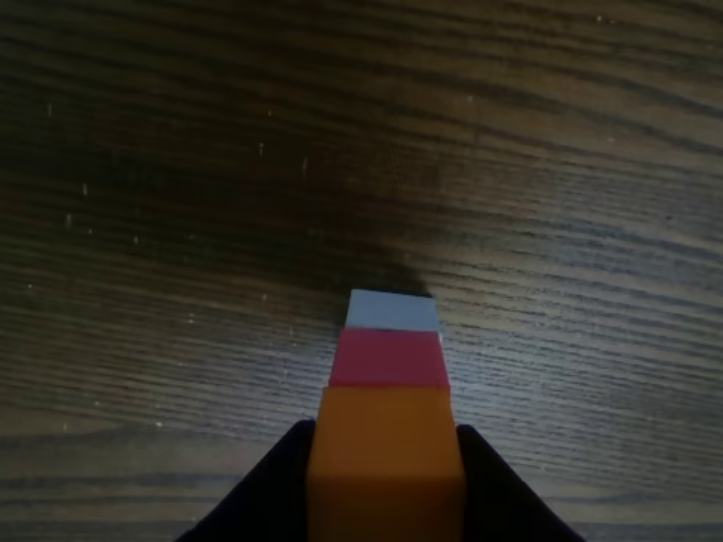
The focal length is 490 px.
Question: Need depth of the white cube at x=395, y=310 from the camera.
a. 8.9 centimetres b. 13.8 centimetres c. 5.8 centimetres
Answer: b. 13.8 centimetres

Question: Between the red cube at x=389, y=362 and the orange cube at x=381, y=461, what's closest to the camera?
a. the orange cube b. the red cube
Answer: a. the orange cube

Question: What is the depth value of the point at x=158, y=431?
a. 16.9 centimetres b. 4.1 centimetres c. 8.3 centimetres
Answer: a. 16.9 centimetres

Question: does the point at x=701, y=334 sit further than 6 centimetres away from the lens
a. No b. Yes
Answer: b. Yes

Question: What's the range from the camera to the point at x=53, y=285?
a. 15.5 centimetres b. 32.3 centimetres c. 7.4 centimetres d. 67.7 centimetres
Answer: a. 15.5 centimetres

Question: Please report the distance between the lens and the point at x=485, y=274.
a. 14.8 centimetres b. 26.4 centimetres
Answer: a. 14.8 centimetres

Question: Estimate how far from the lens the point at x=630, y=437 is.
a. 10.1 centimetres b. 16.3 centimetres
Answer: b. 16.3 centimetres

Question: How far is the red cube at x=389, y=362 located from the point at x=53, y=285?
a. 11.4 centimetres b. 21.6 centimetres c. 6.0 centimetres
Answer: a. 11.4 centimetres

